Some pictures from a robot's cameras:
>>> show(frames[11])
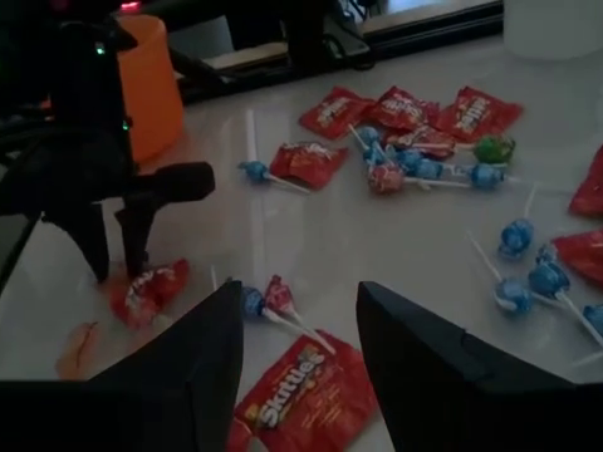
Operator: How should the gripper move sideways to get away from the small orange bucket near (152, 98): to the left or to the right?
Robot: right
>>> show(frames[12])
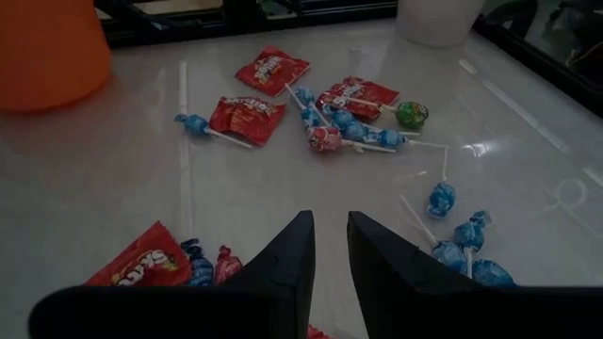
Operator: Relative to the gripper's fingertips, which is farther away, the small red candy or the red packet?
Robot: the small red candy
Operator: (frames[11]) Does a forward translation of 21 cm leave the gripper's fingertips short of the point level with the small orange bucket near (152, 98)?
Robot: yes
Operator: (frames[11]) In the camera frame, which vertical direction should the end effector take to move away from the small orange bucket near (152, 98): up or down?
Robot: down
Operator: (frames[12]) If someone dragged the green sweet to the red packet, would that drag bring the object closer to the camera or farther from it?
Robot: closer
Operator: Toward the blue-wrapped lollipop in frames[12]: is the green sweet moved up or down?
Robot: down
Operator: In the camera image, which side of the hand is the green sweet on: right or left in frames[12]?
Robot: right
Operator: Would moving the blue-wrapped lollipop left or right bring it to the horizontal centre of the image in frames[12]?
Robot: left
